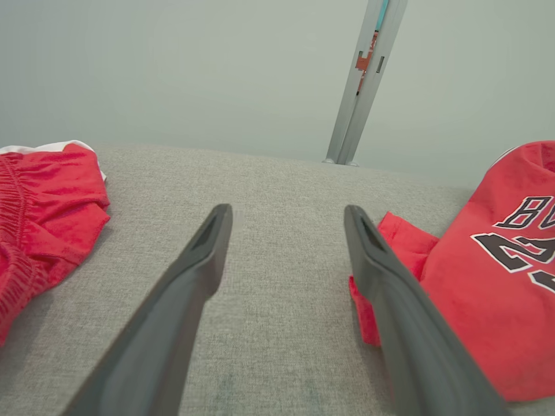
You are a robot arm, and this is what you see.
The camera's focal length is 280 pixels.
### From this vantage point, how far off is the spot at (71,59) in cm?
55.6 centimetres

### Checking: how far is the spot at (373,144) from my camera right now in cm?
71.4 centimetres

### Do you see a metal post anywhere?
yep

